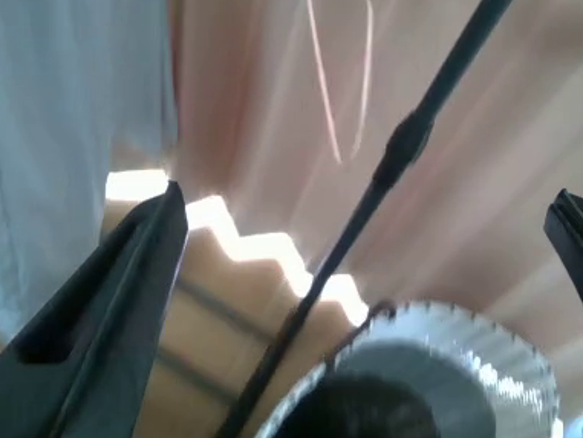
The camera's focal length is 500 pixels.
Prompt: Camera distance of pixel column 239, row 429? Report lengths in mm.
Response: Approximately 1029 millimeters.

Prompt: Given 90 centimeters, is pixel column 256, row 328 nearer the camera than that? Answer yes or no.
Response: No

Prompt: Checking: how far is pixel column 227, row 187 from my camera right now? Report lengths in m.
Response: Looks like 1.231 meters.

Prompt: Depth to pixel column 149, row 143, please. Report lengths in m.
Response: Its depth is about 1.109 meters.

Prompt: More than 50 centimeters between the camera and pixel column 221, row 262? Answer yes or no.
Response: Yes

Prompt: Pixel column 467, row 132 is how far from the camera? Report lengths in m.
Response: Maybe 0.853 meters.

